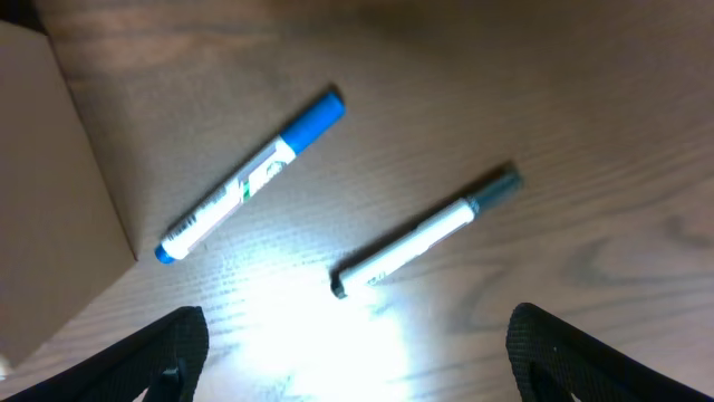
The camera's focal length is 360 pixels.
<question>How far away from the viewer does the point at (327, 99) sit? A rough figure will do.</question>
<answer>Approx. 20cm.</answer>
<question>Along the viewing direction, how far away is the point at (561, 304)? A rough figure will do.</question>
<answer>Approx. 27cm.</answer>
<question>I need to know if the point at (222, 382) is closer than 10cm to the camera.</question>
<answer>No.</answer>
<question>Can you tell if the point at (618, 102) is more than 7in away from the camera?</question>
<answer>Yes.</answer>
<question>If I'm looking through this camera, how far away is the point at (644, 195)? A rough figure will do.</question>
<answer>Approx. 25cm.</answer>
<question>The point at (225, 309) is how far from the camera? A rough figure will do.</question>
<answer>Approx. 23cm.</answer>
